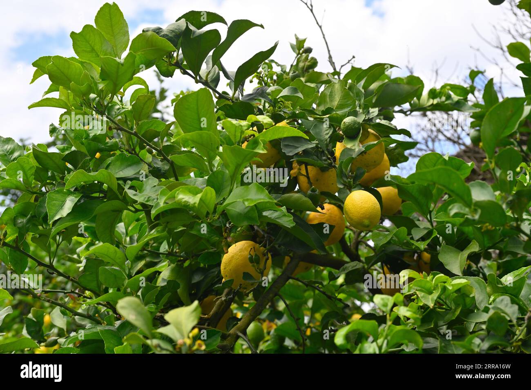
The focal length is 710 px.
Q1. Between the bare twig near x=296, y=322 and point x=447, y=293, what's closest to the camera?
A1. point x=447, y=293

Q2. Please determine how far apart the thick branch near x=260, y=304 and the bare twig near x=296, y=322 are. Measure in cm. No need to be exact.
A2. 11 cm

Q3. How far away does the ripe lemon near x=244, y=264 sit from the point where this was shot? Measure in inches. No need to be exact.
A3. 42 in

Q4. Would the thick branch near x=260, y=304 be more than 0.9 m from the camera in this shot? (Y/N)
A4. Y

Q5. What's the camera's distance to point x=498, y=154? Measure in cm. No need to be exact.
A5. 85 cm

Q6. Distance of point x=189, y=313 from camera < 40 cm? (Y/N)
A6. N

